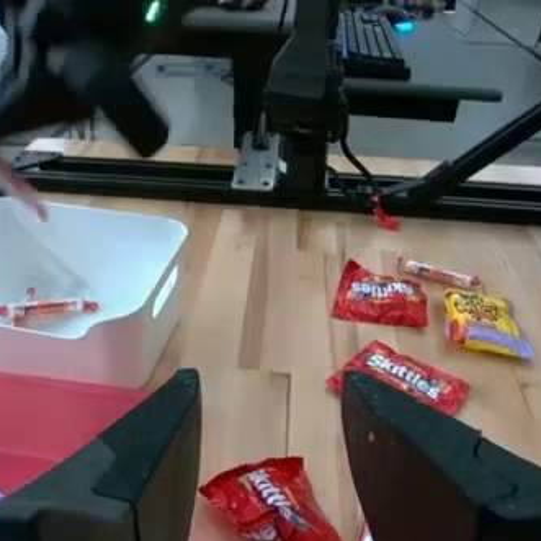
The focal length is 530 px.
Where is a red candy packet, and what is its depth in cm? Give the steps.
Position in the image: (422, 381)
Edge pixels: (345, 365), (467, 387)
Apparent size = sqrt((467 - 345)^2 + (387 - 365)^2) = 124 px
Actual size: about 9.2 cm
Depth = focal length * actual size / apparent size = 530 * 9.2 / 124 = 39.3 cm
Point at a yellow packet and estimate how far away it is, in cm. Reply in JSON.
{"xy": [484, 329], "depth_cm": 44.0}
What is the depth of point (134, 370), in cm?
38.8
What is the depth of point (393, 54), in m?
0.906
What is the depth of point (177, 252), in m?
0.405
